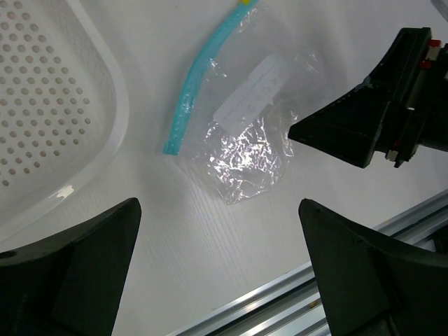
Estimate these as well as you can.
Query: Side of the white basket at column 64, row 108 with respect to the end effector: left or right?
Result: Left.
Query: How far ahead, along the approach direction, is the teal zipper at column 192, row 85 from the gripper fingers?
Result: 19 cm.
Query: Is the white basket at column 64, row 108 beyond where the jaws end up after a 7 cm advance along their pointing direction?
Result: Yes.
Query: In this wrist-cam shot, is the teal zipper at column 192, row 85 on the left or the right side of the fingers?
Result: Left.
